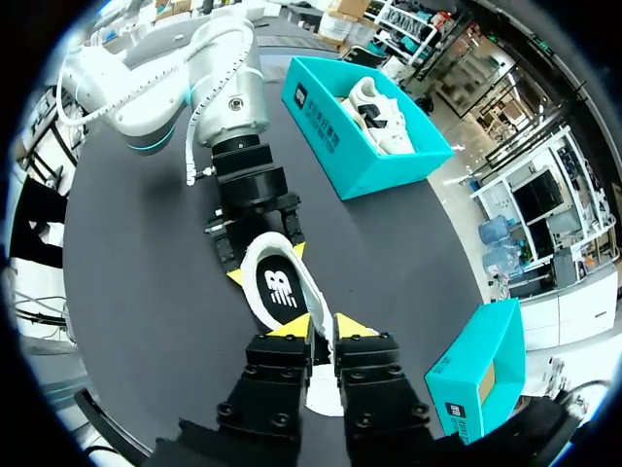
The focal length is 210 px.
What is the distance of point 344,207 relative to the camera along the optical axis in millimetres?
402

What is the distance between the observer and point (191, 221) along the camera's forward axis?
293mm

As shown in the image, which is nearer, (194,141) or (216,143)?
(216,143)

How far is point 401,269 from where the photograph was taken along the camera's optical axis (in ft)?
1.309

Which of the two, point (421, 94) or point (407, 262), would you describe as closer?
point (407, 262)

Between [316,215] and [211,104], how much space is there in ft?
0.854

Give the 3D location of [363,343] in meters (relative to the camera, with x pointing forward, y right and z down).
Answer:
(0.084, 0.018, 0.048)

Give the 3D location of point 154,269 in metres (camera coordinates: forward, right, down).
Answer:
(0.244, -0.277, 0.049)

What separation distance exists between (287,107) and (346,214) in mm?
338

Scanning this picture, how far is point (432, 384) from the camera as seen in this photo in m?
0.310

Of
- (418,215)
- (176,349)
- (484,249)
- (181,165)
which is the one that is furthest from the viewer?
(484,249)

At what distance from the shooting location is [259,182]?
17.9 cm

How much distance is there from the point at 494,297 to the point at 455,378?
230.7 centimetres

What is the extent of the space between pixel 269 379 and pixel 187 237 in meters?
0.304

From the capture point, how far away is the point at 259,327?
27.7 centimetres

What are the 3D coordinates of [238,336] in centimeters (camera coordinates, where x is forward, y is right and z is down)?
(26.2, -12.9, 14.5)

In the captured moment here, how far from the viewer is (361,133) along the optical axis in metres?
0.290

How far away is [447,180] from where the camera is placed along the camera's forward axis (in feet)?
6.658

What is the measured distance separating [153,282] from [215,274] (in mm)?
116

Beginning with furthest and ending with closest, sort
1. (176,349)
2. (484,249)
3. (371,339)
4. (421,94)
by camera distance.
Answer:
(421,94)
(484,249)
(176,349)
(371,339)

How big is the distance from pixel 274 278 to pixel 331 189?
8.75 inches

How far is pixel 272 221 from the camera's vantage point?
1.121 feet

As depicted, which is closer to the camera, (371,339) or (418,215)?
(371,339)
